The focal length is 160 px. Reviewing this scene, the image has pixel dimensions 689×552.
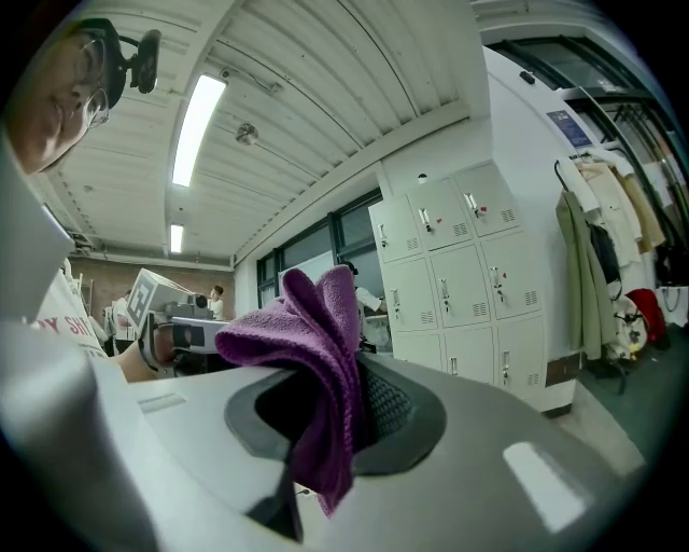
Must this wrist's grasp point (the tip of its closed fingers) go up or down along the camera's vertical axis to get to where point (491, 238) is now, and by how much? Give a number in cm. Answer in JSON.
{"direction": "up", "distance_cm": 24.3}

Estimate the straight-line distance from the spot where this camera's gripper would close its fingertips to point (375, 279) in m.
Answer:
1.928

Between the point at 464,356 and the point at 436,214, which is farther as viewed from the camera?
the point at 436,214

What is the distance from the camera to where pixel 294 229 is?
9.330 ft

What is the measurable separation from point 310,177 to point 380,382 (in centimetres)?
247.0

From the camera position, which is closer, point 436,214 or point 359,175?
point 436,214

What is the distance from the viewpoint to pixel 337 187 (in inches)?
79.62

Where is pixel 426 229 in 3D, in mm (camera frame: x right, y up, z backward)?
(520, 273, -912)

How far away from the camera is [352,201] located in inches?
89.10

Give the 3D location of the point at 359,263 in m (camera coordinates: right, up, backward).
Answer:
(0.228, 0.136, -2.157)

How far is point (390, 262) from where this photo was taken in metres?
1.051

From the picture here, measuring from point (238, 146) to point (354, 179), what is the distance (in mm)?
1412

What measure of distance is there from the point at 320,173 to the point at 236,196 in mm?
1327

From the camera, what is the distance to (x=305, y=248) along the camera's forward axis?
3.054 m

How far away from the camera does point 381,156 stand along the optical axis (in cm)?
156.9

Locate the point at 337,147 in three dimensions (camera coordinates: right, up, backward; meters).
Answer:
(-0.052, 1.485, -1.629)

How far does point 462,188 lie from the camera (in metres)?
0.781

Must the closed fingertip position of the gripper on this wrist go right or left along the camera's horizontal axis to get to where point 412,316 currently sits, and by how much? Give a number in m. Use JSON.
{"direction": "right", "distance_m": 0.442}

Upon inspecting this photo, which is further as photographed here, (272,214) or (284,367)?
(272,214)

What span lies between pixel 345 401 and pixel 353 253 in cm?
216.1

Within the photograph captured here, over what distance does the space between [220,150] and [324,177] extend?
1360 millimetres

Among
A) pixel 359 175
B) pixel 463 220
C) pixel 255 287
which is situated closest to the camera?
pixel 463 220

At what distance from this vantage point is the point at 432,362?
83.3cm

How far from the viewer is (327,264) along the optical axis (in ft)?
8.393

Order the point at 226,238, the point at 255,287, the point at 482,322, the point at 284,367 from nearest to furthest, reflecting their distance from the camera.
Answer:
the point at 284,367 < the point at 482,322 < the point at 226,238 < the point at 255,287

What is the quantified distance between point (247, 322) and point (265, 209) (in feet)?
9.868

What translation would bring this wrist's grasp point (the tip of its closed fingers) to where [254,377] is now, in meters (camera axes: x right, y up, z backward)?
(-0.033, 0.005, 0.044)
